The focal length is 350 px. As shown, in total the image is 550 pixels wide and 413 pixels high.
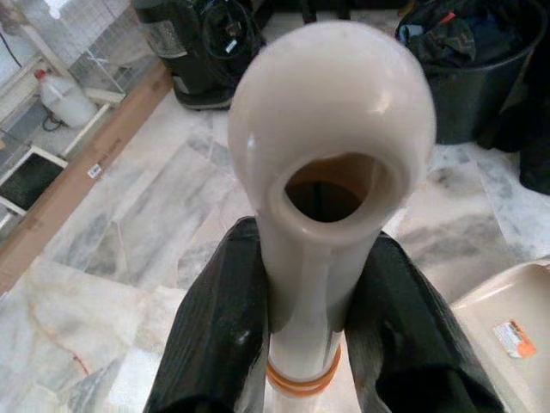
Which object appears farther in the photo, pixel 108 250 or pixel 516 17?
pixel 108 250

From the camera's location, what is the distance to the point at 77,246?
3.688 feet

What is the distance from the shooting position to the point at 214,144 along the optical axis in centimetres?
118.8

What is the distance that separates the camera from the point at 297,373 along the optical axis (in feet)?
0.33

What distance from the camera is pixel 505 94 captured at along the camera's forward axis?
33.09 inches

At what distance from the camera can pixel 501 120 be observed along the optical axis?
89.1 centimetres

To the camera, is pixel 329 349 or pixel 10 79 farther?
pixel 10 79

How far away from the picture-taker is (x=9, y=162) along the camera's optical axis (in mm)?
1398

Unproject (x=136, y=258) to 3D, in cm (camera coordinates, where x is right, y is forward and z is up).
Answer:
(-42.0, 102.0, -15.7)

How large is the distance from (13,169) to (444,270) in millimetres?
1475

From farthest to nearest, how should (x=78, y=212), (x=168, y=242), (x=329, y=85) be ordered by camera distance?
(x=78, y=212), (x=168, y=242), (x=329, y=85)

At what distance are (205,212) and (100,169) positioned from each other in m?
0.49

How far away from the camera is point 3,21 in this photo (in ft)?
4.01

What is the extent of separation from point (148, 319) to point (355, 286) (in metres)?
0.97

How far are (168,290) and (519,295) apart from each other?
2.739ft

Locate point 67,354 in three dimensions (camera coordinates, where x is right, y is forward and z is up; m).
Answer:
(-0.592, 0.966, -0.419)

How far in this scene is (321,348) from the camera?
0.295ft

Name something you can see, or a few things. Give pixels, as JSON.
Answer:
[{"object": "handle", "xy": [331, 163]}]
